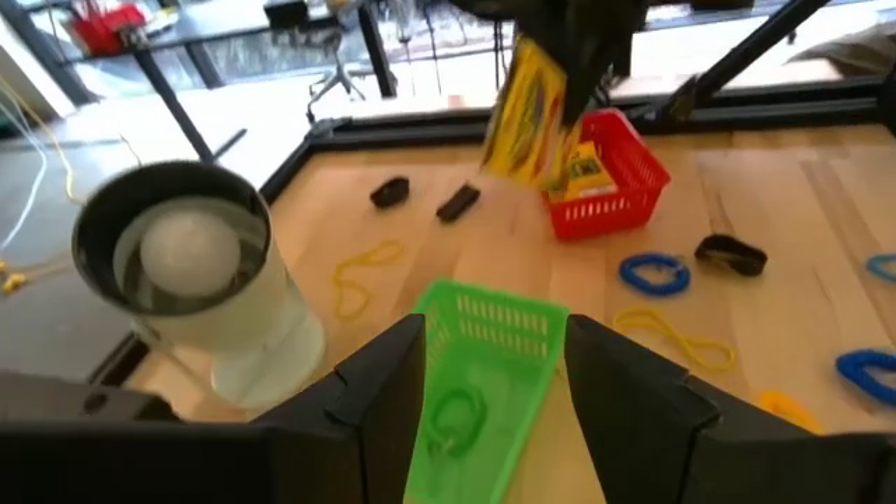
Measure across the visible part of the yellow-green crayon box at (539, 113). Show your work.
Actual size ≈ 7.5 cm
Edges: (517, 181), (556, 64)
Size in pixels = √((556 − 517)² + (181 − 64)²) = 123 px
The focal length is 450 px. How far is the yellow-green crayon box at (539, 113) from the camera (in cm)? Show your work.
Distance from the camera = focal length × actual size ÷ size in pixels = 450 × 7.5 ÷ 123 = 27.4 cm
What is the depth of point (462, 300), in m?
0.35
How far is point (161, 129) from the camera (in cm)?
328.1
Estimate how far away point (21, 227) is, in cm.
263.3
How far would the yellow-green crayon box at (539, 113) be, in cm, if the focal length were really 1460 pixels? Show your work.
Distance from the camera = focal length × actual size ÷ size in pixels = 1460 × 7.5 ÷ 123 = 89.0 cm
